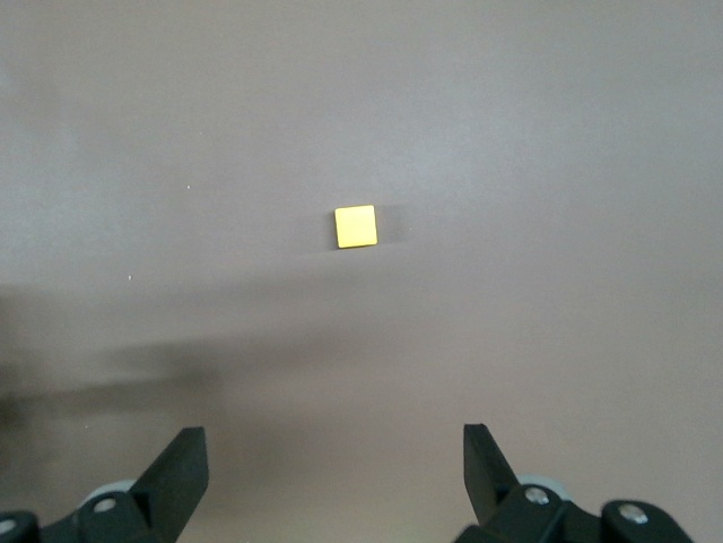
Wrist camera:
If I'm the end effector, what's the offset to the yellow block from my fingertips?
right: 0.3 cm; up: 8.0 cm; forward: 42.1 cm
